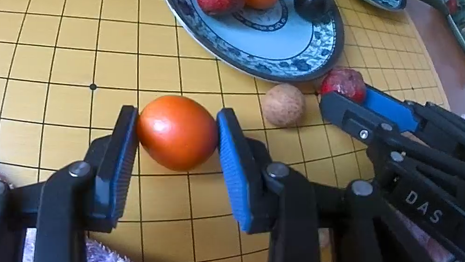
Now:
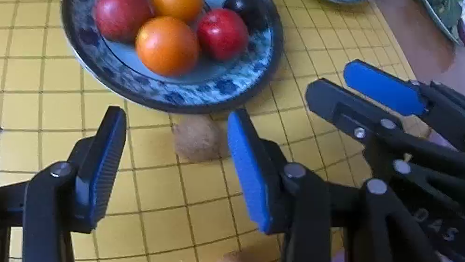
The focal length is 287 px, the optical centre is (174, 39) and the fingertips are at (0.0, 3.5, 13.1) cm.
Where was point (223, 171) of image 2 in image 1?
[299, 139]
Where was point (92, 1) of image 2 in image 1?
out of view
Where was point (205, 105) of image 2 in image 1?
[288, 77]
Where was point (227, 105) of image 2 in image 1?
[303, 79]
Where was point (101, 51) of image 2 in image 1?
[197, 22]
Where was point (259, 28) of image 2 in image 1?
[323, 21]
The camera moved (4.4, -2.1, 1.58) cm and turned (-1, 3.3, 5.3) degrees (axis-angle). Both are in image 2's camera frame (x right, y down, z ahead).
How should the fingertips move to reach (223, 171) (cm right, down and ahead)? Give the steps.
Match in image 1: (299, 139)
Lens distortion: too large to triangulate
Depth ≈ 14.1 cm
Right of the camera ≈ 2.6 cm
Down from the camera ≈ 7.1 cm
From the fingertips = (right, down, depth) − fingertips = (2.6, 7.1, 14.1) − (0.0, 3.5, 13.1) = (2.6, 3.6, 1.0) cm
Between the fingers? no
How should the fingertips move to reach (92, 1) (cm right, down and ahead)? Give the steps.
Match in image 1: out of view, so can't triangulate
Depth ≈ 18.1 cm
Right of the camera ≈ -5.4 cm
Down from the camera ≈ -2.5 cm
From the fingertips = (right, down, depth) − fingertips = (-5.4, -2.5, 18.1) − (0.0, 3.5, 13.1) = (-5.4, -6.0, 5.0) cm
Between the fingers? no
